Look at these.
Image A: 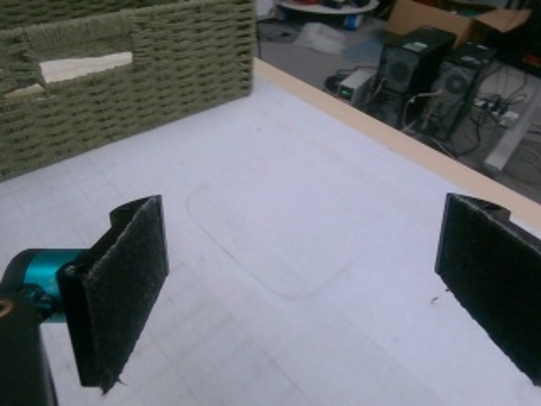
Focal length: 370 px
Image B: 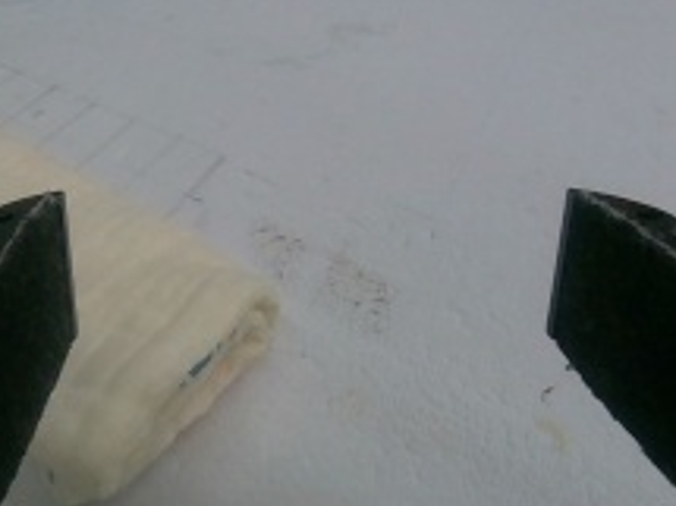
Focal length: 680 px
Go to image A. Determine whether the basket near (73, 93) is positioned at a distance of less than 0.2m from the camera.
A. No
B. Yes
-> A
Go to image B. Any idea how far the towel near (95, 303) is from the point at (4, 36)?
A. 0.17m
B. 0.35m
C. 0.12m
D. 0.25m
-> A
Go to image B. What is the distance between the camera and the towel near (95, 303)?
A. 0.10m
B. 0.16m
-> B
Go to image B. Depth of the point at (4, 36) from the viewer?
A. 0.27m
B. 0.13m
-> A
